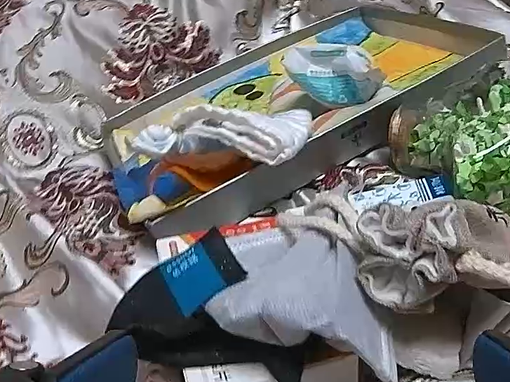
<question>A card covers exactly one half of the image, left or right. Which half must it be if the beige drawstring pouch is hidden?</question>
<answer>right</answer>
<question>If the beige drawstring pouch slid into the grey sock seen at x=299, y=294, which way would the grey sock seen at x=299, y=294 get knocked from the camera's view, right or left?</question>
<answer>left</answer>
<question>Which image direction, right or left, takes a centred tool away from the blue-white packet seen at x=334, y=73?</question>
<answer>left</answer>
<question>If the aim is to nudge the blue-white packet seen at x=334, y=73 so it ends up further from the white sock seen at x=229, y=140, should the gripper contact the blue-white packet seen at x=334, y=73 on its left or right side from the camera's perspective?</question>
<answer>left</answer>
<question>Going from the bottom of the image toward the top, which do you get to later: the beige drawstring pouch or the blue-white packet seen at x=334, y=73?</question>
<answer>the blue-white packet</answer>
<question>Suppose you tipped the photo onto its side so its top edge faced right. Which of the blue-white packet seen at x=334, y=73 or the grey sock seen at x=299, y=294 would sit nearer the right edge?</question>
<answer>the blue-white packet</answer>
